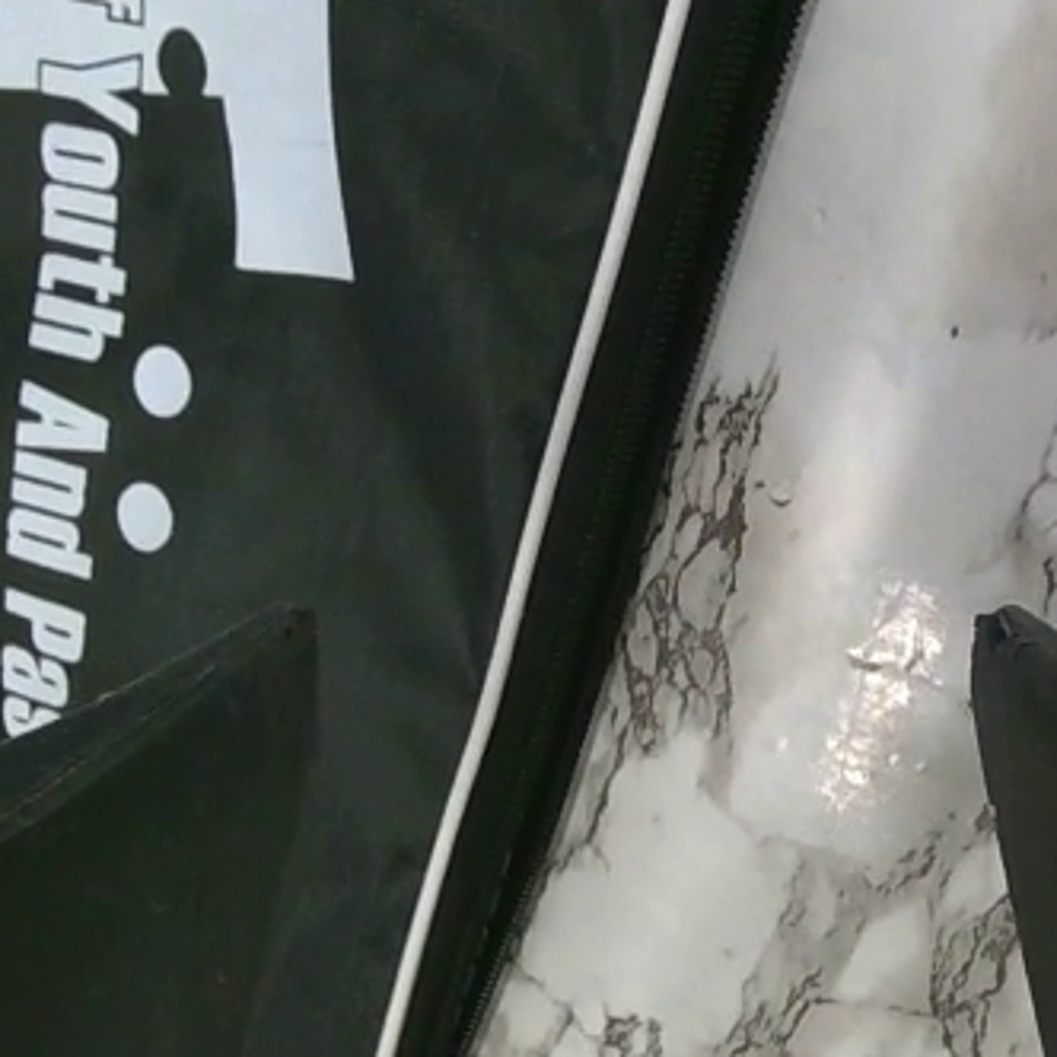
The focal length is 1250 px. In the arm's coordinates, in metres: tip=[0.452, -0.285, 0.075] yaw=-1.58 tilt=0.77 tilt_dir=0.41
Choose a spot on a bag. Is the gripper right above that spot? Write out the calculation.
Bag: at (326, 49)
Where the gripper would land: (782, 540)
Error right in the image ≈ -0.066 m
Error up in the image ≈ 0.075 m
Image right, in the arm's axes = (cos(yaw), sin(yaw)) = (cos(-1.58), sin(-1.58)) = (-0.009, -1.000)
Image up, in the arm's axes = (-sin(yaw), cos(yaw)) = (1.000, -0.009)
Move = error right × image right + error up × image up = -0.066 × (-0.009, -1.000) + 0.075 × (1.000, -0.009) = (0.076, 0.065) m
New position = tip + move = (0.452, -0.285) + (0.076, 0.065) = (0.528, -0.220) m
Length of the move = √(0.076² + 0.065²) = 0.100 m
Lined up (within 0.02 m)? 0.100 ≥ 0.02, so no
